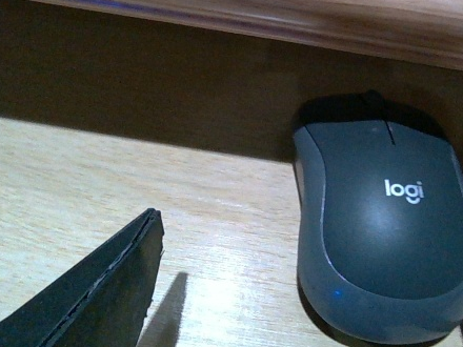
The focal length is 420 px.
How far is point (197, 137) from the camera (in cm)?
16.8
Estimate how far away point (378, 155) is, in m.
0.14
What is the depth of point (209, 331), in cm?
12.1
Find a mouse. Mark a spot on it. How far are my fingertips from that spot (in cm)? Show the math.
Where the fingertips would meet: at (327, 225), depth ≈ 10.0 cm
Mouse: at (384, 226), depth ≈ 11.8 cm
Forward = object depth - fingertip depth = 11.8 - 10.0 = 1.8 cm
Right of the fingertips ≈ 1.8 cm
Down from the fingertips ≈ 0.4 cm
Straight-line distance = sqrt(forward^2 + right^2 + down^2) = sqrt(1.8^2 + 1.8^2 + 0.4^2) = 2.6 cm
